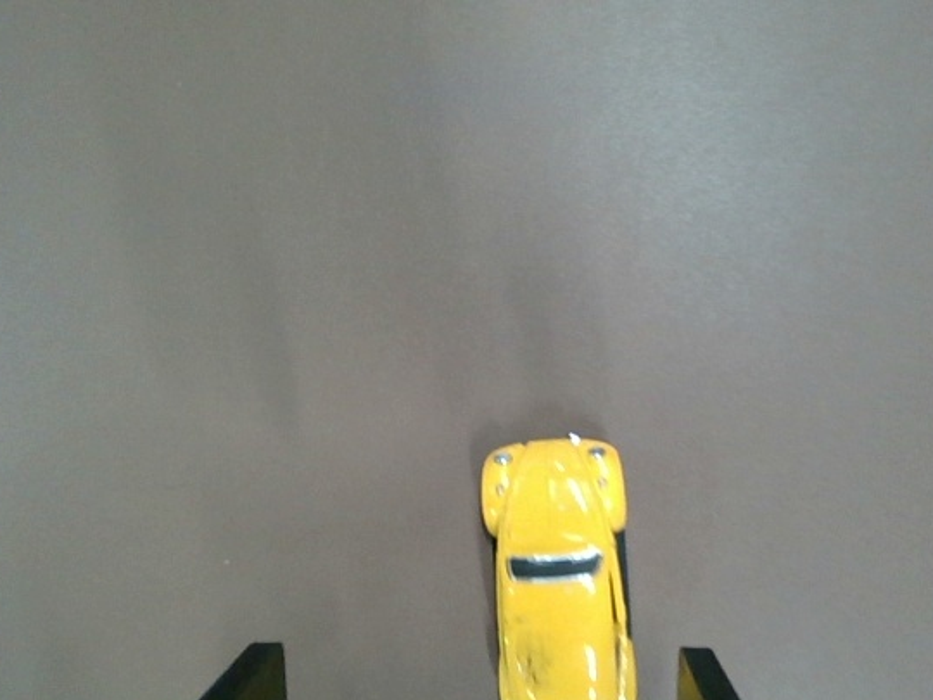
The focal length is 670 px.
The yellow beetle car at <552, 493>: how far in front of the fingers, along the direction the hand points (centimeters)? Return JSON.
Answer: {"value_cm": 4.2}
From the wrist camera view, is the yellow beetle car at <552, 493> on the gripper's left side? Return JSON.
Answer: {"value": false}
